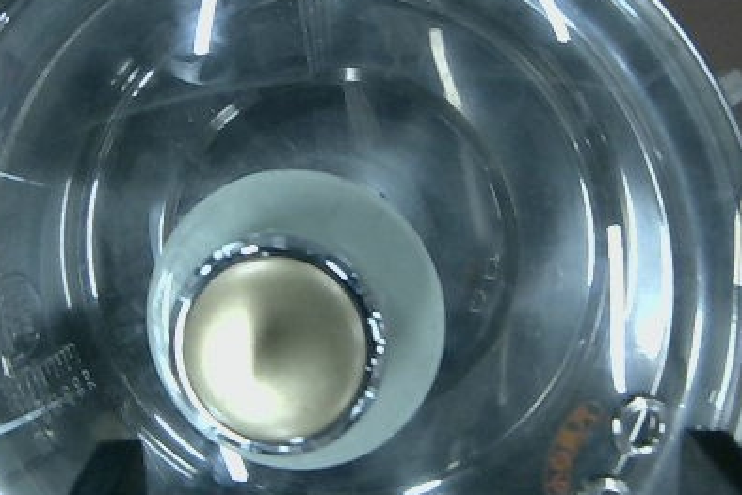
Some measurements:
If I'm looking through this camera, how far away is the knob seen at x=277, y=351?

I'd say 17.5 centimeters.

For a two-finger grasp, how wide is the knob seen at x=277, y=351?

About 3.8 centimeters across.

